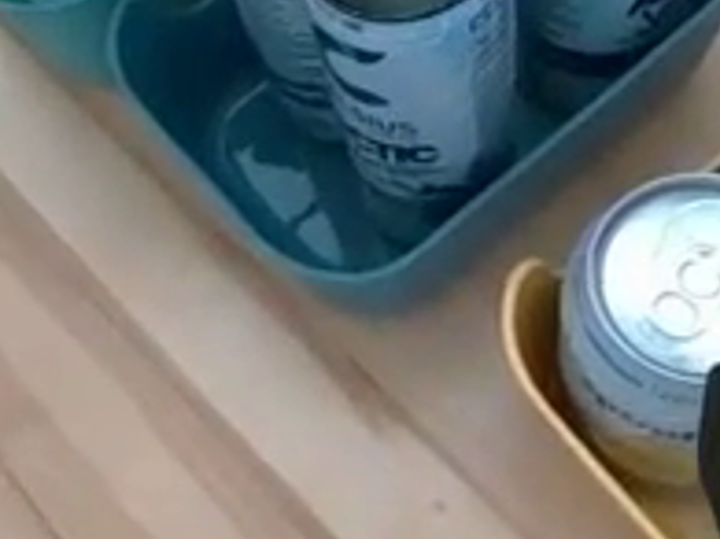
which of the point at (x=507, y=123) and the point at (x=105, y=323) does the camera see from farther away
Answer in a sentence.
That would be the point at (x=105, y=323).
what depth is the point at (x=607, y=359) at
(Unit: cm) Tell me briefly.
Maybe 30.4 cm.
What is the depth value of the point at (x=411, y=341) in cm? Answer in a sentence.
The depth is 43.4 cm.
